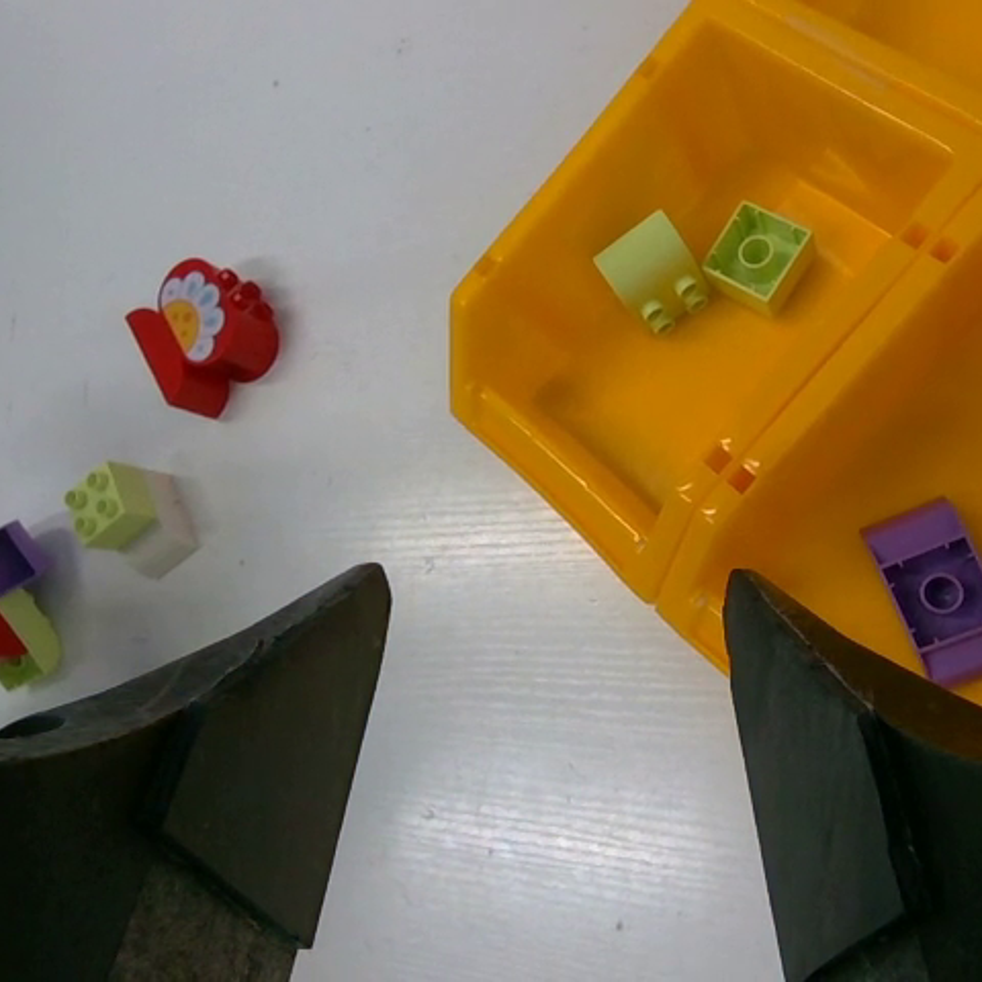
Right or left: which way to slide the gripper toward the purple brick near (944, 590)? Answer: right
What's the camera depth reading for the purple brick near (944, 590)? Use mm. Leave out the unit. Answer: 265
